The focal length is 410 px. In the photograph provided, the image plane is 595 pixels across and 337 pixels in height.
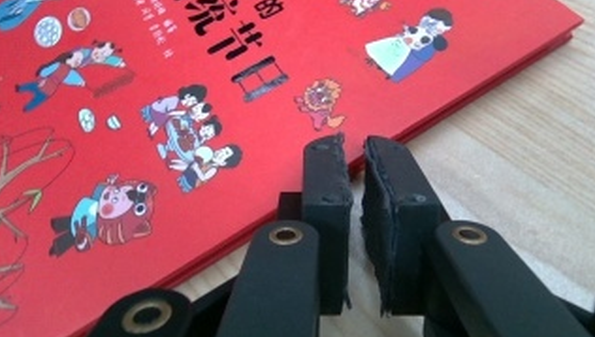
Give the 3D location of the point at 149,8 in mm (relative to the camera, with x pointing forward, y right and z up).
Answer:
(142, -51, 56)

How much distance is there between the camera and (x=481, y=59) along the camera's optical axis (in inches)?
4.03

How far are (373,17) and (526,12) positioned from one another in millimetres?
43

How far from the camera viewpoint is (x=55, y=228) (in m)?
0.099

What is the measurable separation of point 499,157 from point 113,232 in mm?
101

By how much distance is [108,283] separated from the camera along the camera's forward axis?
0.091 m

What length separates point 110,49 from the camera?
13.3cm

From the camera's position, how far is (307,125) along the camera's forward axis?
10.0 centimetres

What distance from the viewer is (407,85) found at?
101 mm

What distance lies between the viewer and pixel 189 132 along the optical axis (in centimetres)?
10.5

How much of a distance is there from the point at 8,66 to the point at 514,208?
16.3 cm

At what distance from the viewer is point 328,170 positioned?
0.079 metres

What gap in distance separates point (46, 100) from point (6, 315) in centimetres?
6.2

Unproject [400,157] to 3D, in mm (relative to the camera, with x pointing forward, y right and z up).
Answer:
(82, 21, 2)

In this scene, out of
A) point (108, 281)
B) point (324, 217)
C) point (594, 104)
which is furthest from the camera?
point (594, 104)

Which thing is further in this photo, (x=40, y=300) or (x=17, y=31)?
(x=17, y=31)

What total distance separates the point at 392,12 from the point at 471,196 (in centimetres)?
5.8

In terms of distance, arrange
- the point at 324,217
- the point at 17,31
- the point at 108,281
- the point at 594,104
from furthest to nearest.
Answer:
the point at 17,31 → the point at 594,104 → the point at 108,281 → the point at 324,217

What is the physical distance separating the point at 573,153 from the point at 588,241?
0.081ft

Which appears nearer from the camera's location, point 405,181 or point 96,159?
point 405,181

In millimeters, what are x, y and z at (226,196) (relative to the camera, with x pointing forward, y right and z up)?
(95, -16, -6)

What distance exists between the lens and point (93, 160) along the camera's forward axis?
0.106 metres

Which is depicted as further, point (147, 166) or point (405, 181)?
point (147, 166)
